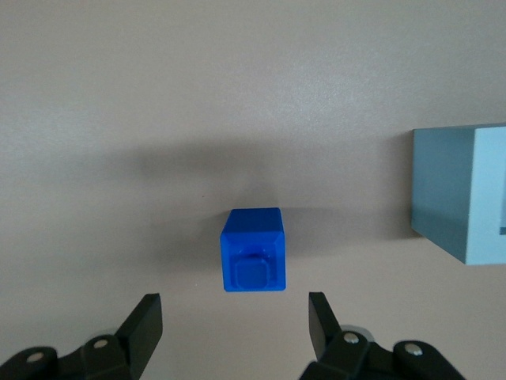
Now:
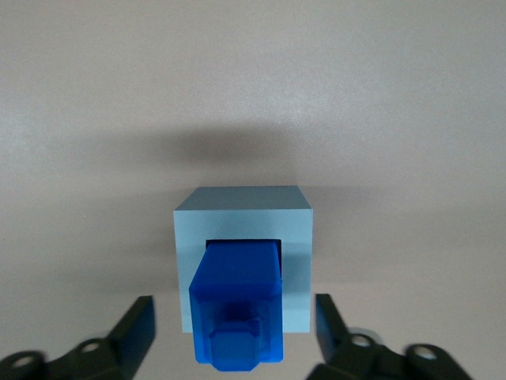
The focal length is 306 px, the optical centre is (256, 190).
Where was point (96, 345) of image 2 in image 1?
on the gripper
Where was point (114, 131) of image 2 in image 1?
[328, 76]
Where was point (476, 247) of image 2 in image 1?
out of view
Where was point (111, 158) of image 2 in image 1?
[323, 105]
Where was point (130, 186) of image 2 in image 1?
[341, 133]
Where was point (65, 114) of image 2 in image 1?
[277, 60]
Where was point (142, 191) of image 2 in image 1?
[353, 139]
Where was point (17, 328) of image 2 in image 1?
[211, 290]
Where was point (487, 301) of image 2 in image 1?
out of view
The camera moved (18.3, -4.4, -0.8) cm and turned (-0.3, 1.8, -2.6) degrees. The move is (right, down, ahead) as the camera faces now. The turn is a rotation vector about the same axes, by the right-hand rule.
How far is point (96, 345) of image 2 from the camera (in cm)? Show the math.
In image 1: it moves with the camera, so can't triangulate
Depth ≈ 10.1 cm
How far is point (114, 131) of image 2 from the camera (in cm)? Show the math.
In image 1: (328, 76)
Lens distortion: small
Without the rotation = (328, 76) rotated by (0.3, -1.8, 2.6) degrees = (323, 78)
Shift in x = 323 - 114 = 209 px
Pixels from centre = 323 - 256 = 67 px
Depth = (focal length · move right - pixels from centre · move ahead) / shift = (306 · 18.3 - 67 · (-0.8)) / 209 = (5599.8 - (-53.6)) / 209 = 5653.4 / 209 = 27.0 cm
